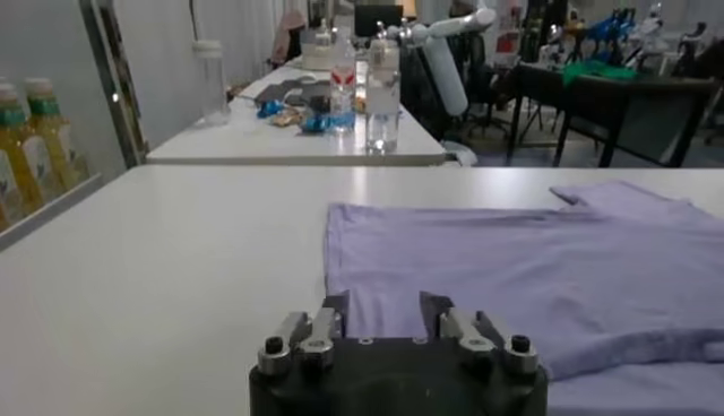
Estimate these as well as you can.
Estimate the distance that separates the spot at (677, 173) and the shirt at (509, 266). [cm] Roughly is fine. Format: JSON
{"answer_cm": 50}
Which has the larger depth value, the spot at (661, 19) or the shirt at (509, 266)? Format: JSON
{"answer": "spot at (661, 19)"}
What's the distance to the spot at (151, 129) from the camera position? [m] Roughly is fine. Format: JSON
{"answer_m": 2.13}
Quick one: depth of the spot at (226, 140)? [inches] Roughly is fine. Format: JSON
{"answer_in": 32}
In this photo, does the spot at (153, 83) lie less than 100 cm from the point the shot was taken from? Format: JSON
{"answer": false}
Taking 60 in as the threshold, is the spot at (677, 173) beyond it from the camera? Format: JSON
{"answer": false}
